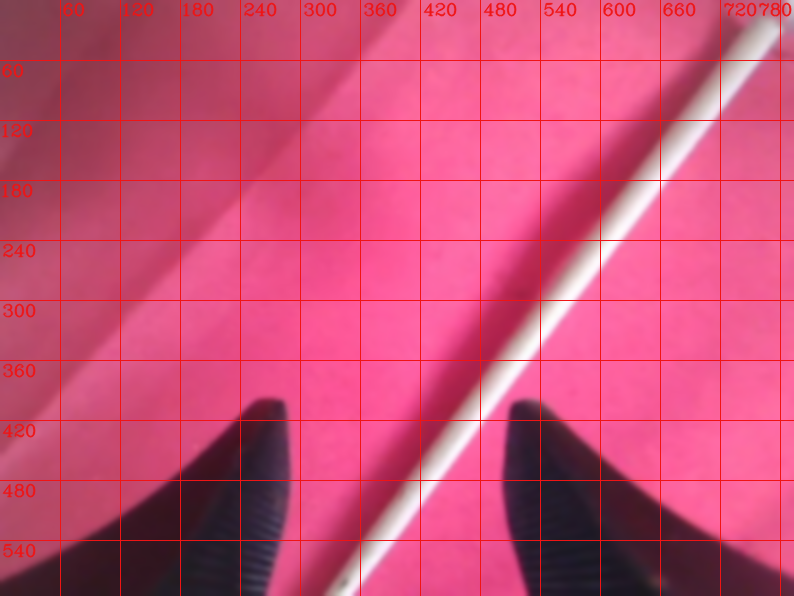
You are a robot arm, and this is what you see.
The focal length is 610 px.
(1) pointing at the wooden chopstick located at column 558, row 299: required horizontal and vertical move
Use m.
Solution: right 0.041 metres and up 0.012 metres
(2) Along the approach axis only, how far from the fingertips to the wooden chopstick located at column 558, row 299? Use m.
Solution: 0.043 metres
